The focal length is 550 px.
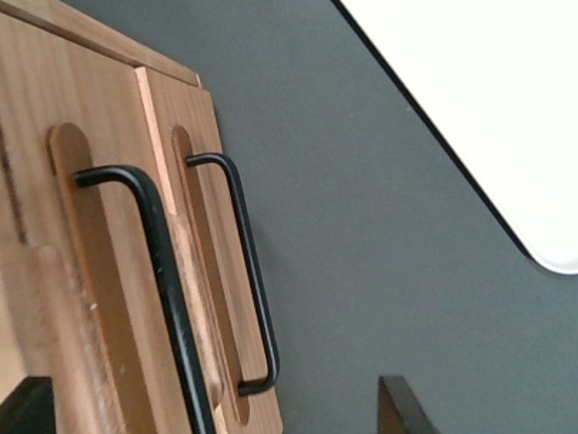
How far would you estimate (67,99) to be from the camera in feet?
0.76

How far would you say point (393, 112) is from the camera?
1.555ft

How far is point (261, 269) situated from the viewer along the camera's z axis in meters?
0.51

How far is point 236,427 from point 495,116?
12.49 inches

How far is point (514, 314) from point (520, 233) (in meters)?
0.07

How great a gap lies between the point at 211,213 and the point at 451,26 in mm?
253

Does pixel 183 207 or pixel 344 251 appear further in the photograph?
pixel 344 251

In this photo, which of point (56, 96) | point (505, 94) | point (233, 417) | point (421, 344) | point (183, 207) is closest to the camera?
point (56, 96)

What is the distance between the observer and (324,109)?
48.0cm

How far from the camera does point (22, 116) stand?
0.20 meters

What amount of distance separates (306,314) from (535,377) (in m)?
0.20

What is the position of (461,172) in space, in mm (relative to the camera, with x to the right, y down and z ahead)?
(145, -38, 475)

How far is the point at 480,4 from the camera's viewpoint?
1.484 ft

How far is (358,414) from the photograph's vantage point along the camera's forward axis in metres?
0.51

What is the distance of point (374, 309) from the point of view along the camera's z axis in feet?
1.64

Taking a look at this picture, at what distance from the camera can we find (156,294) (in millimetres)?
272

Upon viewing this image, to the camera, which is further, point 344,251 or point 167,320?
point 344,251

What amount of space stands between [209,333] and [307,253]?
17.4 cm

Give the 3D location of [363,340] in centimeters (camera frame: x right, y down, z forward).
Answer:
(6.6, 11.1, 50.4)

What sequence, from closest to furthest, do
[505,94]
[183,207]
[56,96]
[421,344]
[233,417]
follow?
[56,96], [183,207], [233,417], [505,94], [421,344]

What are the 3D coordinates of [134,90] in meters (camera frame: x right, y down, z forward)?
(-0.090, -0.074, 0.312)

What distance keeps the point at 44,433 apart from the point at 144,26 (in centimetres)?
42.5

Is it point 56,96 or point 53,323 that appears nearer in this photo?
point 53,323
